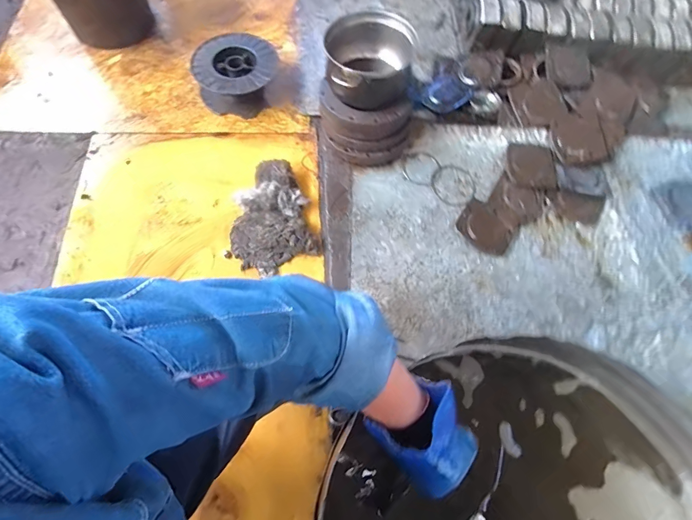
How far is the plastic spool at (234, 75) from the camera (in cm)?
110.7
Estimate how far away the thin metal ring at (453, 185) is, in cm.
105.9
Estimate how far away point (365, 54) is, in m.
0.874
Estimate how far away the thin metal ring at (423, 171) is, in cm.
106.2
